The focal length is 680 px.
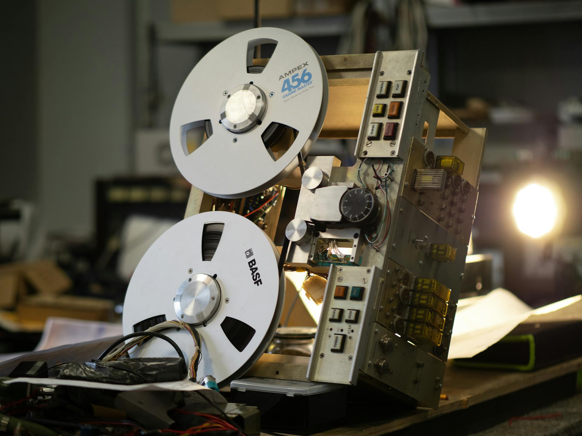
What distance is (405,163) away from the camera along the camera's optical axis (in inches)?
48.8

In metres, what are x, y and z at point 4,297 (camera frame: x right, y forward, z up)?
(-1.37, 3.25, -0.38)

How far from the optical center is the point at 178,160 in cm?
148

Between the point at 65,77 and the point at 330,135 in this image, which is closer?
the point at 330,135

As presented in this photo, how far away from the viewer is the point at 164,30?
17.0 ft

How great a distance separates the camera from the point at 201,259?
1389 mm

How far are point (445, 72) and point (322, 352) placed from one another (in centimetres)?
420

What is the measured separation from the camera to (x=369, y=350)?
1164 millimetres

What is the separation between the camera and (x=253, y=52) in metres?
1.52

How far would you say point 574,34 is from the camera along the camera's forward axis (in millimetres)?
4820

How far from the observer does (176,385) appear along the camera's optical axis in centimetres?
103

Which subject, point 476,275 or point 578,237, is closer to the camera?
point 476,275

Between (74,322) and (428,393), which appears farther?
(74,322)

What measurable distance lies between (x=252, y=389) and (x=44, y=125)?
5.49 meters

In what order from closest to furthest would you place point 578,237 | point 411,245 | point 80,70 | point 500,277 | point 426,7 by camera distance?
1. point 411,245
2. point 578,237
3. point 500,277
4. point 426,7
5. point 80,70

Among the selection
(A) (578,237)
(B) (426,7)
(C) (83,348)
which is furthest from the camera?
(B) (426,7)

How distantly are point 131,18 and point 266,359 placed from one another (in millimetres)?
5142

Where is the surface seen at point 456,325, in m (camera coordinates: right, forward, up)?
(0.46, 1.91, -0.30)

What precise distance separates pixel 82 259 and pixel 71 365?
3.73 metres

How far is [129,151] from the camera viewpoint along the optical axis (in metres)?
5.87

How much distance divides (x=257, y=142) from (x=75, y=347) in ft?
2.03

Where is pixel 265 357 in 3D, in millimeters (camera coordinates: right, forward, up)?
(-51, 1337, -275)

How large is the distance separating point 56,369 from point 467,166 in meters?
0.96
